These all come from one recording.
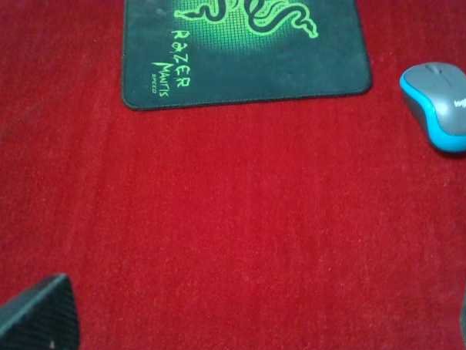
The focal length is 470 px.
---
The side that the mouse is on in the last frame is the right.
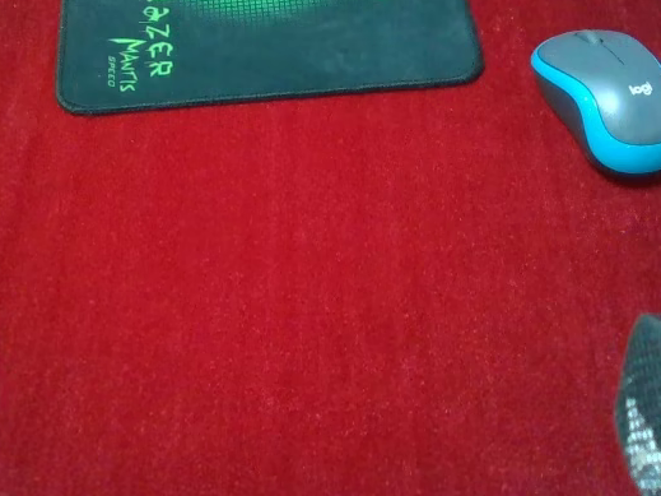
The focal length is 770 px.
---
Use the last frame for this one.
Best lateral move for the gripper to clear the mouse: left.
